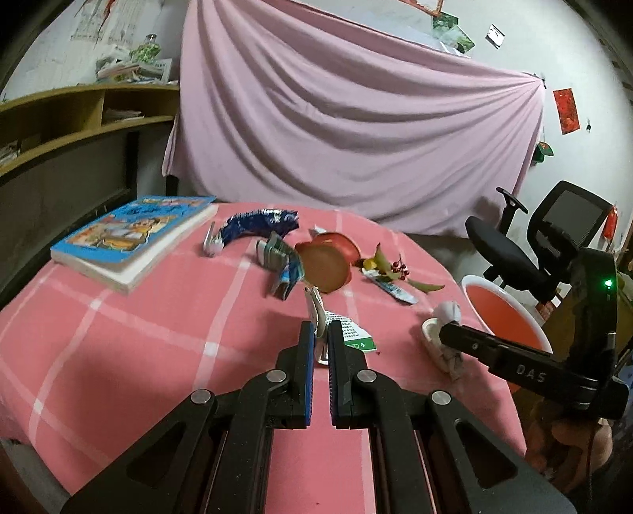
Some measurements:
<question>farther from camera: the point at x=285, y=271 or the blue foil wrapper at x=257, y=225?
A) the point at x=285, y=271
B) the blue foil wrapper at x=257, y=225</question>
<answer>B) the blue foil wrapper at x=257, y=225</answer>
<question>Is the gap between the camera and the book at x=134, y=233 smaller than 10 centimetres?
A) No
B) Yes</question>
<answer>A) No</answer>
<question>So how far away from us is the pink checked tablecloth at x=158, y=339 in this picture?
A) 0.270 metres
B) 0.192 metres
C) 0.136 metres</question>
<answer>C) 0.136 metres</answer>
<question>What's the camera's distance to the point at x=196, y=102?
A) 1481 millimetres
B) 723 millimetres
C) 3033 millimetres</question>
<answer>B) 723 millimetres</answer>
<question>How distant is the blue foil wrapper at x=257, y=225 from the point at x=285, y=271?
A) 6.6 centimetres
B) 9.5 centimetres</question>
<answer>B) 9.5 centimetres</answer>
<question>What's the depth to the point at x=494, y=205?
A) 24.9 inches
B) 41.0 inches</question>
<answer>B) 41.0 inches</answer>
